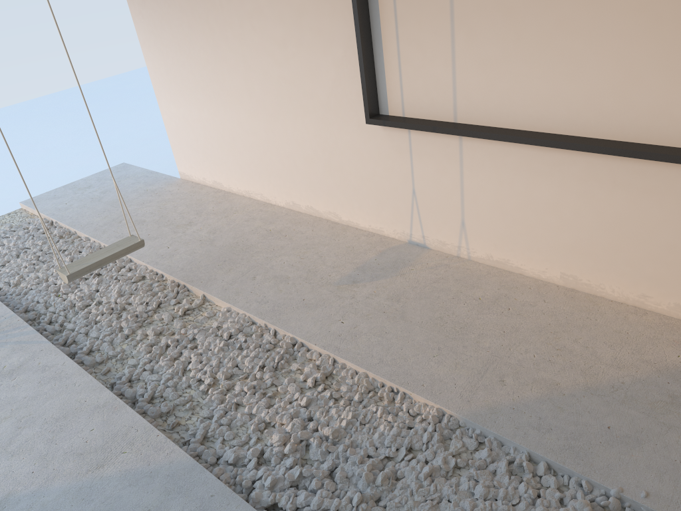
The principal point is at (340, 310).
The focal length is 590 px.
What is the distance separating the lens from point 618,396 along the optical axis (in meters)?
2.32

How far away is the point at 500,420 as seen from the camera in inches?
90.5

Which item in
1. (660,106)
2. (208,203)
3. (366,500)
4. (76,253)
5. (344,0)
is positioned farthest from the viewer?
(208,203)

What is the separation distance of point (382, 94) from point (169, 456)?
216cm

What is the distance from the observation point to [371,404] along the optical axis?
2524 millimetres

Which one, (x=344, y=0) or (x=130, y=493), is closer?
(x=130, y=493)

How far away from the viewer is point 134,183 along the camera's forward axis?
5.34m

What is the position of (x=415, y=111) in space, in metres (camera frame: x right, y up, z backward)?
(0.40, 1.05, -3.10)

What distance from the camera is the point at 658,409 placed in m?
2.23

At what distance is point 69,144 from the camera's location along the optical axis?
971 centimetres

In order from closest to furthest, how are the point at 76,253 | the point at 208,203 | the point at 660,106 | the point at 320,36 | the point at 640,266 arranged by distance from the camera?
the point at 660,106
the point at 640,266
the point at 320,36
the point at 76,253
the point at 208,203

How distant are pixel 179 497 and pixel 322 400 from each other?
734 millimetres

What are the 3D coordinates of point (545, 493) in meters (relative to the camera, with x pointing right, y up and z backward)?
(0.71, -0.63, -2.03)

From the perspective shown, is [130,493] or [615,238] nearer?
[130,493]

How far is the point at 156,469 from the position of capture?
226cm

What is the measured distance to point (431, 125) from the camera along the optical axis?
2.98 m

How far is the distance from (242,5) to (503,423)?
2.97m

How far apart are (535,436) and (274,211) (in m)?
2.74

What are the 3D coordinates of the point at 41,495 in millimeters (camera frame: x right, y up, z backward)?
(-1136, -700, -2231)

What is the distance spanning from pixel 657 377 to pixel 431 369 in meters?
0.91

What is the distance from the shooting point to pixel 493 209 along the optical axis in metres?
3.08

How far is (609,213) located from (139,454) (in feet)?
7.47

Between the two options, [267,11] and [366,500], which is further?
[267,11]
